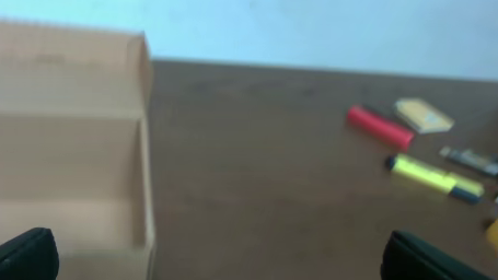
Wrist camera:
The box @ x=7, y=132 is positioned to the gripper's left.
The forward offset of the box @ x=7, y=132 from the gripper's fingertips along the gripper's pointing direction is 18.3 cm.
